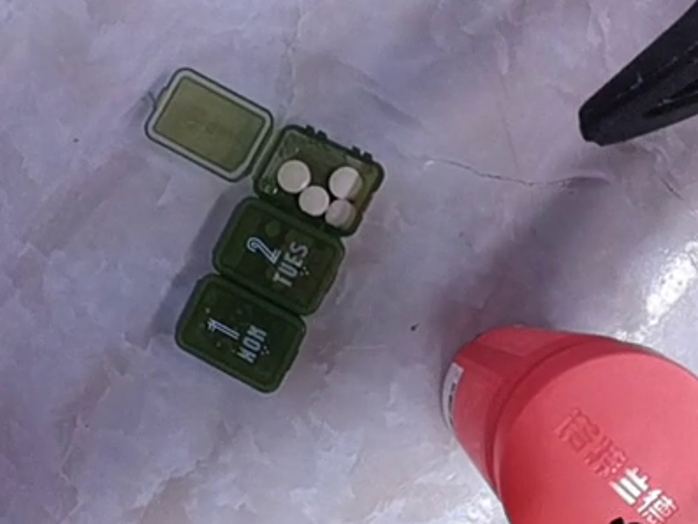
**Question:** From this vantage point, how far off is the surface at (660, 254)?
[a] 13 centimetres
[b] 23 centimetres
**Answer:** b

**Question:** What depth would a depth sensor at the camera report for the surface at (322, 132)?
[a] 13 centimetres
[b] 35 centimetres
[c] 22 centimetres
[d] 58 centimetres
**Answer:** c

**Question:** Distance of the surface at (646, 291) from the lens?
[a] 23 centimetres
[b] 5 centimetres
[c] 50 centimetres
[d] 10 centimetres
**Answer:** a

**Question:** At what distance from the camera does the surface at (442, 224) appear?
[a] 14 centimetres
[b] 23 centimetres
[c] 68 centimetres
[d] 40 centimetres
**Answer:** b

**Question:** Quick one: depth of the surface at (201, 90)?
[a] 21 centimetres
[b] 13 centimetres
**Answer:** a

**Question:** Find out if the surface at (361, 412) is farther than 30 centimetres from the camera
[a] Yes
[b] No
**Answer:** b

